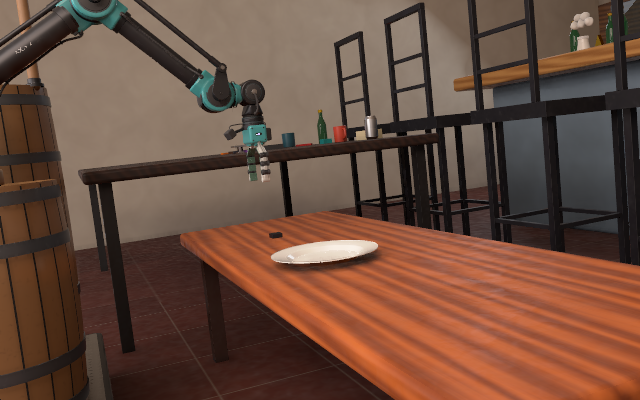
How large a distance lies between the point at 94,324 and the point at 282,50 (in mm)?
3982

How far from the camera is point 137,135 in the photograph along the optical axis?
224.21 inches

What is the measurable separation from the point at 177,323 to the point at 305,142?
12.437ft

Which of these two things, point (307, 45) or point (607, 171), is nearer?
point (607, 171)

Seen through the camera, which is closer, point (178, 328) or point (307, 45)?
point (178, 328)

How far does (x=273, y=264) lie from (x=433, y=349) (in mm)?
721

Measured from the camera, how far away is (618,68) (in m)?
1.92

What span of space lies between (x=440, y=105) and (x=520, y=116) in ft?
15.35

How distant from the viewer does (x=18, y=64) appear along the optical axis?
148.1cm

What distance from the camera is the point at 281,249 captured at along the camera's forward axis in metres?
1.65

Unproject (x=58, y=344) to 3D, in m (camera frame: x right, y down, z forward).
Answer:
(-0.627, 0.346, 1.443)

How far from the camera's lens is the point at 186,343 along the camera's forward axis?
2464mm

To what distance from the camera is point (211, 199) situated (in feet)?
19.66

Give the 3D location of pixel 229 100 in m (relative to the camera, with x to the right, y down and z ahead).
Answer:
(-0.252, -0.277, 1.675)

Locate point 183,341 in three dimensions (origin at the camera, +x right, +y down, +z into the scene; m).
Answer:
(-0.566, 0.586, 2.495)

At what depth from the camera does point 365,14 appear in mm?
6527

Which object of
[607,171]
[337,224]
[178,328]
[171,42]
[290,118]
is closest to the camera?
[337,224]

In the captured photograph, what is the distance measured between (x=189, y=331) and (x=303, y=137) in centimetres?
392.2

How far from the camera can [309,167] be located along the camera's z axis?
6.37 meters

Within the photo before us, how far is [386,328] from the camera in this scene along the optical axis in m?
0.89

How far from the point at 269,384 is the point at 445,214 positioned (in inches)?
56.16

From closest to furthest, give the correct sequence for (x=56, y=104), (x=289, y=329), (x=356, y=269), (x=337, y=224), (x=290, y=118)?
(x=356, y=269)
(x=337, y=224)
(x=289, y=329)
(x=56, y=104)
(x=290, y=118)

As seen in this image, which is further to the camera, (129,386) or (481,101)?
(481,101)
